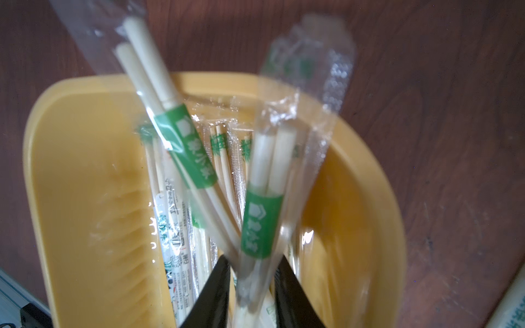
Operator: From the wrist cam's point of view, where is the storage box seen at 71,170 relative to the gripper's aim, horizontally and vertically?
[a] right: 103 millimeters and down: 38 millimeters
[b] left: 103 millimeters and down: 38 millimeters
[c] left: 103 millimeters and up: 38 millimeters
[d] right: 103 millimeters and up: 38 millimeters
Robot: c
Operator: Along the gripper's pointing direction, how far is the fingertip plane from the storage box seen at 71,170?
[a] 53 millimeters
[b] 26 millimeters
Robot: b
